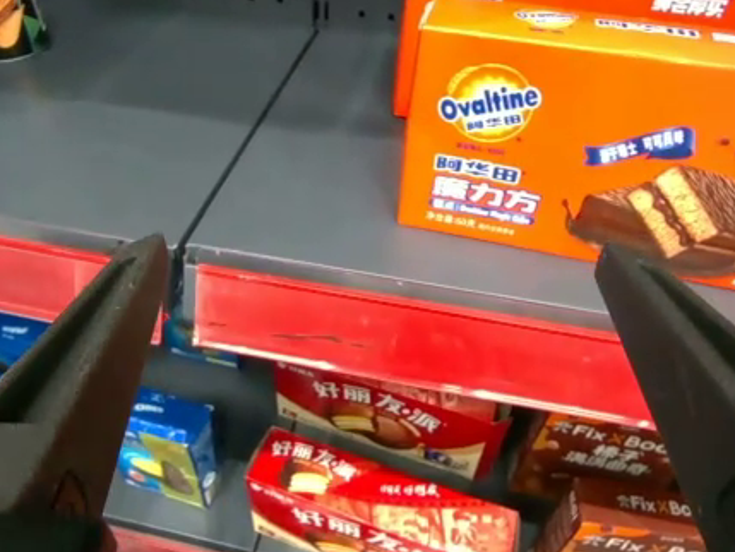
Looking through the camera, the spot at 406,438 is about 0.635 m away.
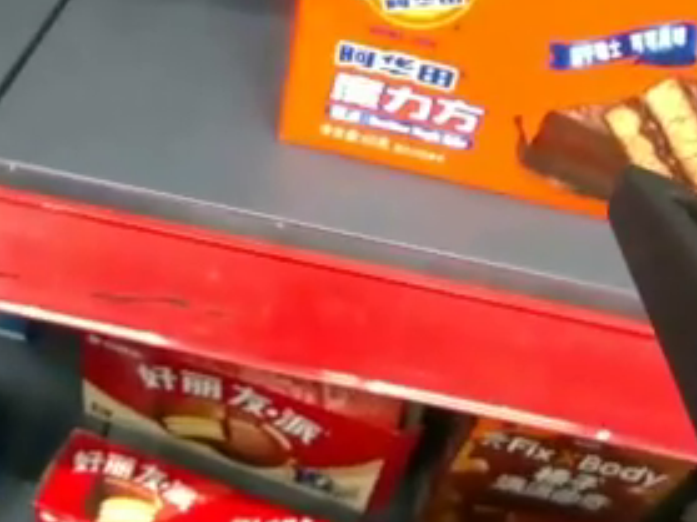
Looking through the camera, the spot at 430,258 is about 0.267 m away.
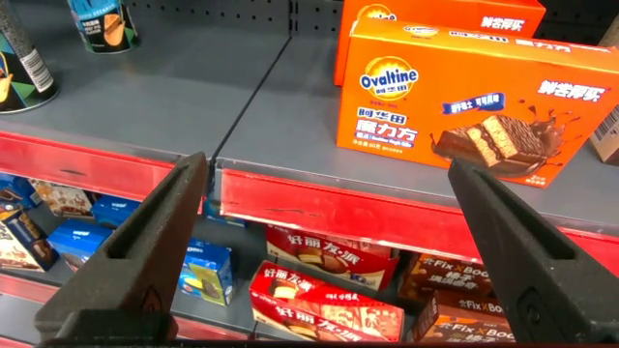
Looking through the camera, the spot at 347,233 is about 0.263 m away.
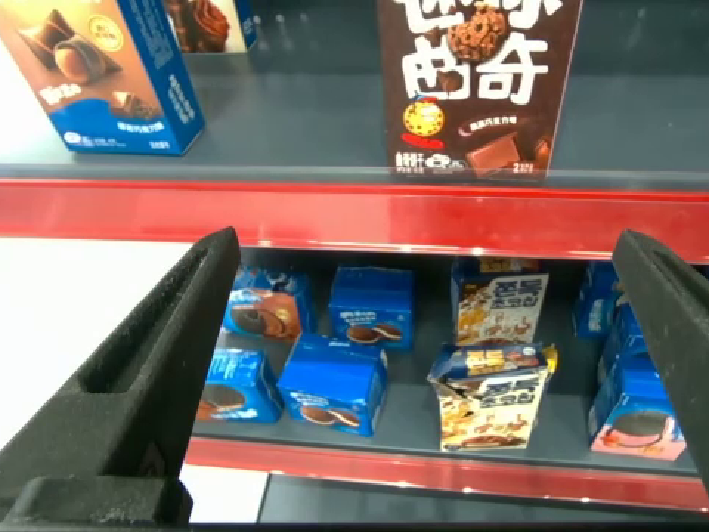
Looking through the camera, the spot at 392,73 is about 0.238 m away.
